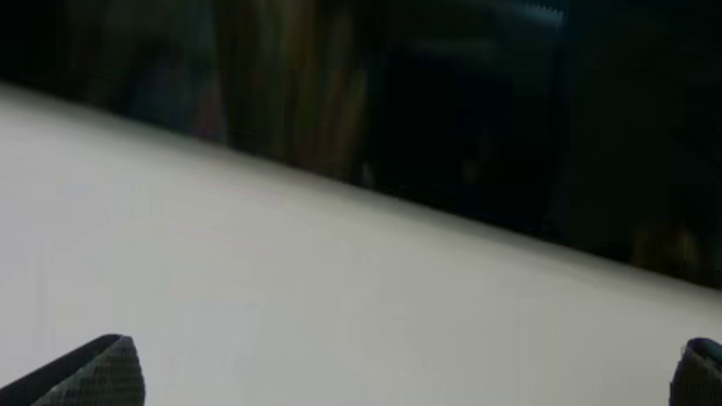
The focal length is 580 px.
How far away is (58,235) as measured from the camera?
2.418 ft

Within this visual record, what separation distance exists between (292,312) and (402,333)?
13.5 centimetres

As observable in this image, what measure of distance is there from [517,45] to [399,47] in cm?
15.2

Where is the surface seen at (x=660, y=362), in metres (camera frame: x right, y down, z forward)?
(0.356, 0.189, 0.676)

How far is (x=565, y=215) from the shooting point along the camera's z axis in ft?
2.36

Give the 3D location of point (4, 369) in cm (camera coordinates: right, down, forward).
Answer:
(-42.4, 19.7, 73.5)

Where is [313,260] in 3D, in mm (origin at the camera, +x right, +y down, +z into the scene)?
(-55, 68, 712)

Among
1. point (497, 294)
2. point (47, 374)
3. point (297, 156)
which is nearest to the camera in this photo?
point (47, 374)

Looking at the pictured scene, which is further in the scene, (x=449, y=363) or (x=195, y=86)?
(x=195, y=86)

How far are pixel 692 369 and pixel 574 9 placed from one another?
717 millimetres

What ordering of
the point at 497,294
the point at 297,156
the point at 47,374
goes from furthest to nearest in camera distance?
the point at 297,156, the point at 497,294, the point at 47,374

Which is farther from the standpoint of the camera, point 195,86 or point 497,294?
point 195,86

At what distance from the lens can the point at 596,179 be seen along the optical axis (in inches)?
28.22

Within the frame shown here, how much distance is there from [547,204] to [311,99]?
12.99 inches

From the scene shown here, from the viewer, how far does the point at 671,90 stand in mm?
704

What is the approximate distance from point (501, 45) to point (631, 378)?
436mm

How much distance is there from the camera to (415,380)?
69.8cm

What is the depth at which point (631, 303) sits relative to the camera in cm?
68.2

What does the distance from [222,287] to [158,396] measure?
0.15 meters

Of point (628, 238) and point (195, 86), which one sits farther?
point (195, 86)

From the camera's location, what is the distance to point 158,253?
2.384ft

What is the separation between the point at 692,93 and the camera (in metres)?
0.70

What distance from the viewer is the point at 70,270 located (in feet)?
2.41
